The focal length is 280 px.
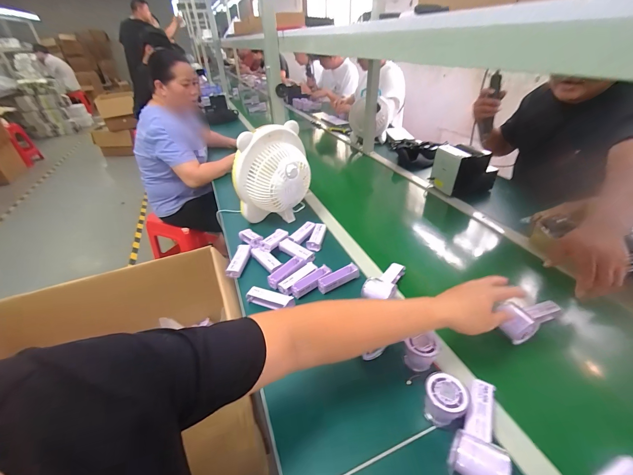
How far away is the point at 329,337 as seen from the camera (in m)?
0.388

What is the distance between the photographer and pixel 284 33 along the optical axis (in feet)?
3.071

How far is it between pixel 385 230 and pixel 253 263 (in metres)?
0.824

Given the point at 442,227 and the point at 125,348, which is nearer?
the point at 125,348

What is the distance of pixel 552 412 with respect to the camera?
470 millimetres

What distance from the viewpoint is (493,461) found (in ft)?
1.127

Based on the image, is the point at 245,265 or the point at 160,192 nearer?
the point at 245,265

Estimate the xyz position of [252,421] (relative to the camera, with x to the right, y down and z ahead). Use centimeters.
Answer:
(-10.8, 31.0, 47.0)

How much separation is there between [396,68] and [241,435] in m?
2.106

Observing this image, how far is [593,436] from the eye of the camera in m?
0.433

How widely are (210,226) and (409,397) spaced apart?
1253 millimetres

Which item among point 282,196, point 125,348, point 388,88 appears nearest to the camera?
point 125,348

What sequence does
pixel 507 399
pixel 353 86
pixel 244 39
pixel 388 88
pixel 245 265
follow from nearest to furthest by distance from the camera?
pixel 507 399 < pixel 245 265 < pixel 244 39 < pixel 388 88 < pixel 353 86

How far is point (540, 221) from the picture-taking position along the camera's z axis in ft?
2.458

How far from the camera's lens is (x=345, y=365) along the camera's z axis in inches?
20.19

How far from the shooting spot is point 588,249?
1.737ft

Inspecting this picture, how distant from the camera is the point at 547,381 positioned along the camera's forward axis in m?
0.503

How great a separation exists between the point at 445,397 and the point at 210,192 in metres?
1.263

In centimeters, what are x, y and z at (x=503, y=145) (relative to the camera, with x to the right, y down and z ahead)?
(78.9, -38.7, 118.3)

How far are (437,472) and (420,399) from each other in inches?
3.63

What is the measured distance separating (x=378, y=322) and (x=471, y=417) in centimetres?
18.1

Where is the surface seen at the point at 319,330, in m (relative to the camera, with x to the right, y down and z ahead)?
(0.004, 0.128, 0.386)

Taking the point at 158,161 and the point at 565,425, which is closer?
the point at 565,425
